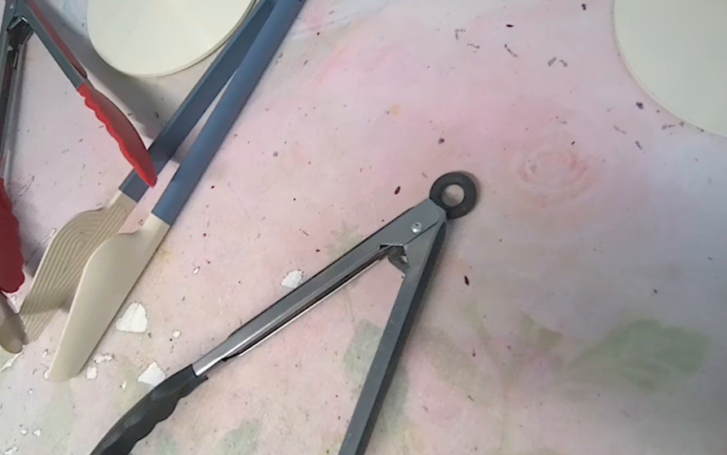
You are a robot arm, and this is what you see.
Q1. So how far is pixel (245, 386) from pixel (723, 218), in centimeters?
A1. 24.0 cm.

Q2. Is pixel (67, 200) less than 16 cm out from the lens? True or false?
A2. False.

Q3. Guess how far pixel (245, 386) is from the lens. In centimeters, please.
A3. 28.8 cm.

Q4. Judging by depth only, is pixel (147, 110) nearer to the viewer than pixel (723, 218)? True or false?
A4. False.

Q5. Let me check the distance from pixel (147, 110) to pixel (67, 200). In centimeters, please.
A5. 7.9 cm.

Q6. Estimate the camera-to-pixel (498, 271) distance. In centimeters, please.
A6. 28.3 cm.

